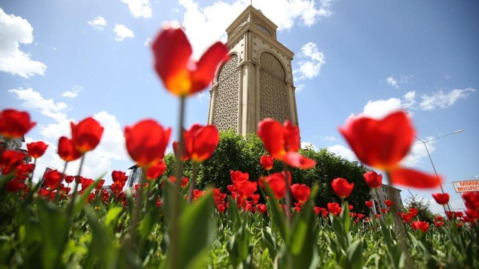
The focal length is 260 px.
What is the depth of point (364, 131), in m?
0.215
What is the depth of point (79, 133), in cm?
26.6
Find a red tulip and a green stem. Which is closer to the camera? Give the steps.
Red tulip: pixel (386, 147), depth ≈ 21.1 cm
Green stem: pixel (399, 229), depth ≈ 24.1 cm
Comparison: 21.1 < 24.1
Closer to the camera: red tulip
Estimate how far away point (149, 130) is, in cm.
22.8
